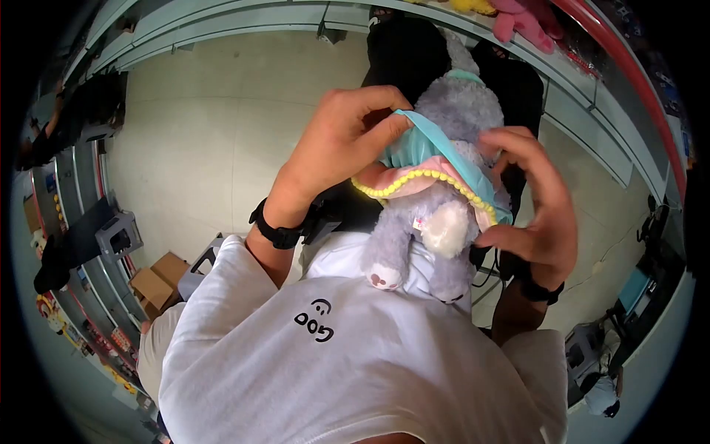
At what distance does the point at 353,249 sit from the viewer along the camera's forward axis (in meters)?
0.33

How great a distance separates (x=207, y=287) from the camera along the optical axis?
0.20 m

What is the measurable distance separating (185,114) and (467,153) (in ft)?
4.33

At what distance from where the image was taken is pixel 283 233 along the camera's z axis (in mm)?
245

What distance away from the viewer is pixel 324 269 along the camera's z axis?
0.35 m

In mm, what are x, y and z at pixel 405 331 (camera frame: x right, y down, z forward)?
(56, 121, 225)

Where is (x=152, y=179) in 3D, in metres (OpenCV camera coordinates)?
(-1.339, -0.273, 1.032)

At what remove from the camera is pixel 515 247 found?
0.480 feet

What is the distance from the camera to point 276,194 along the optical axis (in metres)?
0.22

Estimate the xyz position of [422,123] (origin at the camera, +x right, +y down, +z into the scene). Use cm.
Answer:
(5.7, -8.3, 17.3)

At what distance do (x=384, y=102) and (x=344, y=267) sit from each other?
24.2 centimetres

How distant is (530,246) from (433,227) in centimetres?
9.8

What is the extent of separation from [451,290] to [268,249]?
25.1 centimetres

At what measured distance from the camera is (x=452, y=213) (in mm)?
212

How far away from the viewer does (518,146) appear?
5.08 inches

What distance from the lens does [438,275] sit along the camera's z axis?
297 millimetres

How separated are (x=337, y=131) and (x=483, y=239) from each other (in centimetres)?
13.9

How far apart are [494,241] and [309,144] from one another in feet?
0.56
